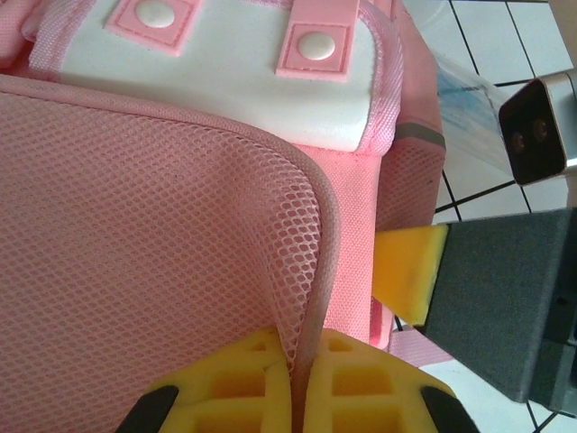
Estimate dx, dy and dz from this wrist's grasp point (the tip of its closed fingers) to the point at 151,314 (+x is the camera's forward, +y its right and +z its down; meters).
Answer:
(0.000, -0.037, -0.009)

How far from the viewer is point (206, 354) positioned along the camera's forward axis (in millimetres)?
94

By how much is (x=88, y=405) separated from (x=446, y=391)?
87 mm

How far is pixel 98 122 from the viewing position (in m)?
0.100

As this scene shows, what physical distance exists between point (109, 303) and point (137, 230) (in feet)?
0.067

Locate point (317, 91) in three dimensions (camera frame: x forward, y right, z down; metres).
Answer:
(0.108, 0.009, -0.038)

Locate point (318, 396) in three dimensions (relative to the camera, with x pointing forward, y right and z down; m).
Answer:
(0.061, 0.006, 0.031)

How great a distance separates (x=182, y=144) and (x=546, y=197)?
1.319 ft

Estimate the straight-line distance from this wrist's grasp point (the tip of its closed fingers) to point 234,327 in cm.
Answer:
1.6

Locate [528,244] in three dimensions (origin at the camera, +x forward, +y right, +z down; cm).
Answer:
(10.3, 7.1, 0.8)

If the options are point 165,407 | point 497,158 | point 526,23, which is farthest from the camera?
point 526,23

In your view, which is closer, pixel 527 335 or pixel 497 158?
pixel 527 335

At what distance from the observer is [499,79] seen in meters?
0.374

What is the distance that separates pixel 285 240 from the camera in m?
0.082

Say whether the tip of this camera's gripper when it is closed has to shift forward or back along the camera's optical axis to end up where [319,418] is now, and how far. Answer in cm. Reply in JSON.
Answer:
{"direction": "back", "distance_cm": 3.8}

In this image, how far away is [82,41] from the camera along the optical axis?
0.353ft

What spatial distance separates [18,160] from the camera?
9.7 centimetres

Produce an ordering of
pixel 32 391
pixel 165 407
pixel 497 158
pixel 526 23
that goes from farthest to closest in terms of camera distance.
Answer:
pixel 526 23
pixel 497 158
pixel 32 391
pixel 165 407

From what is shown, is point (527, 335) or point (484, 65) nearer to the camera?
point (527, 335)

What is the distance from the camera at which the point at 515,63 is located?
1.291ft

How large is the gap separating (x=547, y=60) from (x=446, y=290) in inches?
18.14

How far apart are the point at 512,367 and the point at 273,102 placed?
10.4 centimetres

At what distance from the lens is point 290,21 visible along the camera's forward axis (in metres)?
0.114

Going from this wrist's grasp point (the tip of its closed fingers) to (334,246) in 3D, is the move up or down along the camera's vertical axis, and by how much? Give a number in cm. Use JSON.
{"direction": "up", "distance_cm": 2.8}

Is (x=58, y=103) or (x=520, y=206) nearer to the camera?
(x=58, y=103)

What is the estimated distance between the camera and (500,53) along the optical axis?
38.6 centimetres

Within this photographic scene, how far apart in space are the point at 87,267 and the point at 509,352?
0.398 feet
